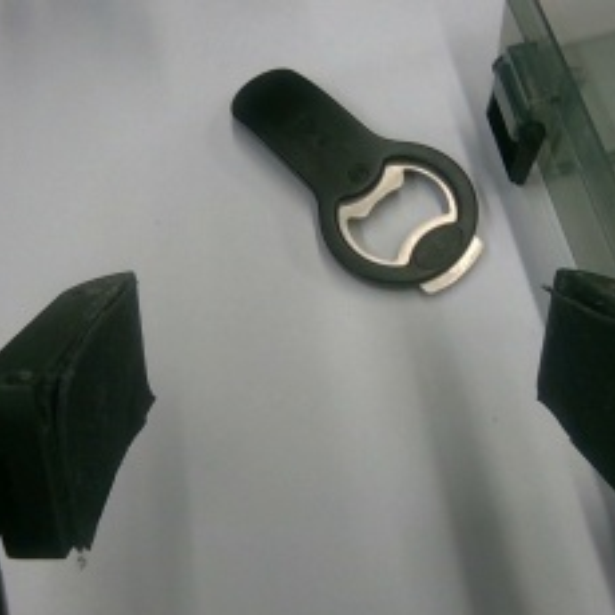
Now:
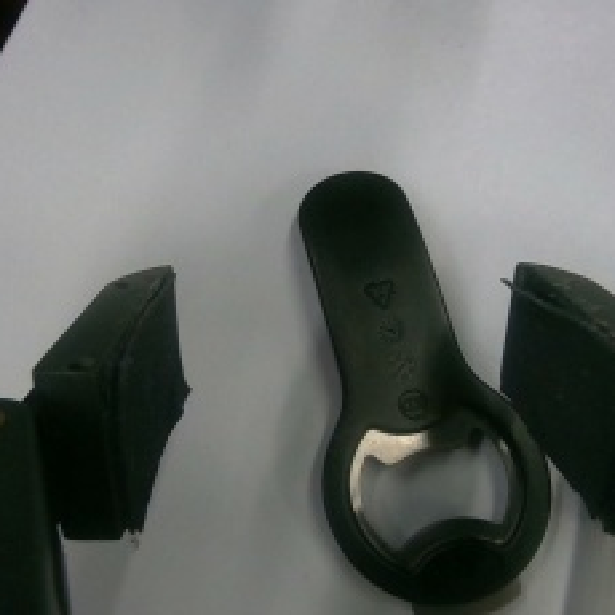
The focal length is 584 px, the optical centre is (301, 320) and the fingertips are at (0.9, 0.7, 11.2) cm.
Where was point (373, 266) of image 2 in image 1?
[294, 114]
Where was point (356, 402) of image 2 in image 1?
[323, 191]
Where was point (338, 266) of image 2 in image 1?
[272, 124]
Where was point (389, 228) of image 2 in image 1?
[294, 91]
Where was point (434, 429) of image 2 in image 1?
[379, 184]
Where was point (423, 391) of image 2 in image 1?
[361, 164]
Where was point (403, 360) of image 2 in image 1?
[339, 151]
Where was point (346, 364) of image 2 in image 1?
[305, 173]
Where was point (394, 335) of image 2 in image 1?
[326, 141]
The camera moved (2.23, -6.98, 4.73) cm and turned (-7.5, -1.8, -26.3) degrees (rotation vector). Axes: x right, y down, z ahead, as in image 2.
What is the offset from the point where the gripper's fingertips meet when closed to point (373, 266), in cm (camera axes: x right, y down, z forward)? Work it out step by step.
Same point in image 1: (294, 114)
Lens distortion: small
With the camera's turn undone = (294, 114) rotated by (7.5, 1.8, 26.3) degrees = (427, 49)
Disparity in y = 49 - 266 = -217 px
Pixels from centre = 49 - 320 = -271 px
Depth = (focal length * move down - pixels from centre * move ahead) / disparity = (584 * (-6.98) - (-271) * 4.73) / (-217) = (-4076.32 - (-1281.83)) / (-217) = -2794.49 / (-217) = 12.9 cm
Right of the camera = (x - centre x) * depth / focal length = (373 - 301) * 12.9 / 584 = 1.6 cm
Down from the camera = (y - centre y) * depth / focal length = (266 - 320) * 12.9 / 584 = -1.2 cm
Offset = (right, down, depth) - fingertips = (1.6, -1.2, 12.9) - (0.9, 0.7, 11.2) = (0.7, -1.9, 1.7) cm
Would closing now pinch that exact spot? no
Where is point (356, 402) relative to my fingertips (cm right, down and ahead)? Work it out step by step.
Same point in image 1: (323, 191)
Lens distortion: small
With the camera's turn undone = (323, 191) rotated by (7.5, 1.8, 26.3) degrees = (417, 139)
Disparity in y = 139 - 402 = -263 px
Pixels from centre = 139 - 320 = -181 px
Depth = (focal length * move down - pixels from centre * move ahead) / disparity = (584 * (-6.98) - (-181) * 4.73) / (-263) = (-4076.32 - (-856.13)) / (-263) = -3220.19 / (-263) = 12.2 cm
Right of the camera = (x - centre x) * depth / focal length = (356 - 301) * 12.2 / 584 = 1.1 cm
Down from the camera = (y - centre y) * depth / focal length = (402 - 320) * 12.2 / 584 = 1.7 cm
Offset = (right, down, depth) - fingertips = (1.1, 1.7, 12.2) - (0.9, 0.7, 11.2) = (0.2, 1.0, 1.0) cm
Would closing now pinch that exact spot? maybe
